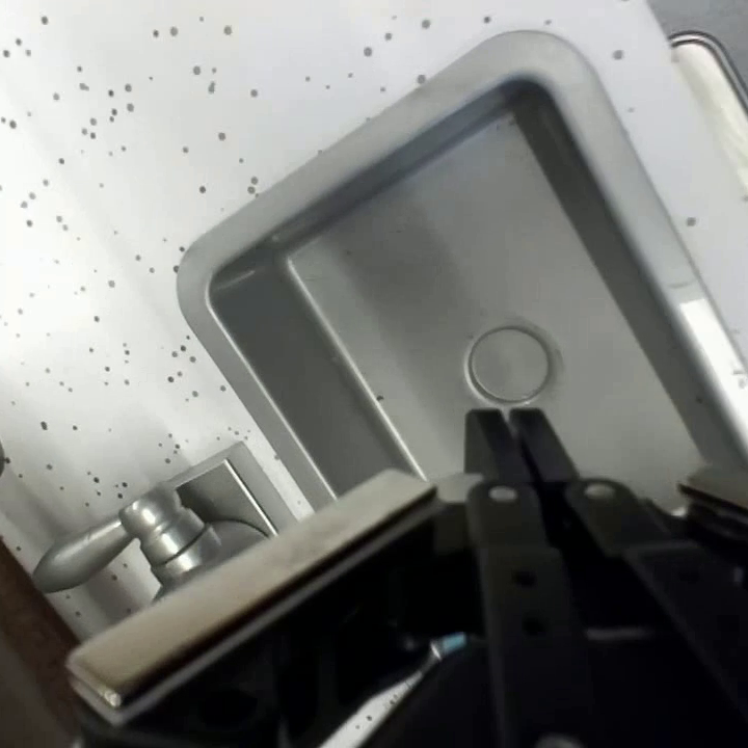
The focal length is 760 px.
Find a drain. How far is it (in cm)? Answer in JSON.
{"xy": [510, 356], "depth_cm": 37.5}
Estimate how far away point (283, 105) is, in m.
0.310
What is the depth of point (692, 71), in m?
0.392
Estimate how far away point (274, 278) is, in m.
0.374
